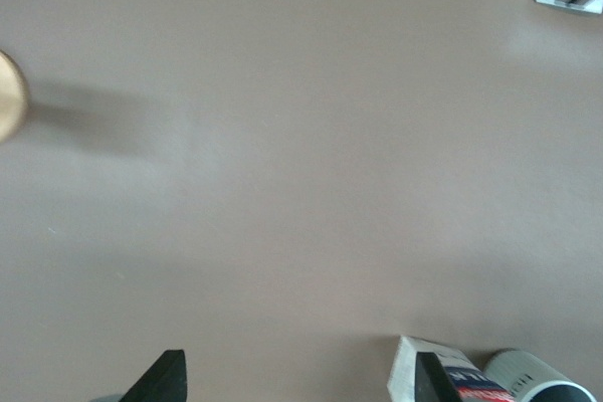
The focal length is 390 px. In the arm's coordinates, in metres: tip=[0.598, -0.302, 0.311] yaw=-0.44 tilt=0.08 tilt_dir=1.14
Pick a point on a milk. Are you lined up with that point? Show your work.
Milk: at (406, 382)
Going straight down, the gripper lands at: (317, 276)
Error right in the picture ≈ 0.096 m
Error up in the picture ≈ -0.111 m
Picture right, in the arm's axes = (cos(yaw), sin(yaw)) = (cos(-0.44), sin(-0.44)) = (0.905, -0.426)
Picture up, in the arm's axes = (-sin(yaw), cos(yaw)) = (0.426, 0.905)
Move = error right · picture right + error up · picture up = 0.096 · (0.905, -0.426) + (-0.111) · (0.426, 0.905) = (0.040, -0.141) m
Target = tip + move = (0.598, -0.302) + (0.040, -0.141) = (0.638, -0.443) m
Distance to move = √(0.040² + (-0.141)²) = 0.147 m
Lined up (within 0.02 m)? 0.147 ≥ 0.02, so no
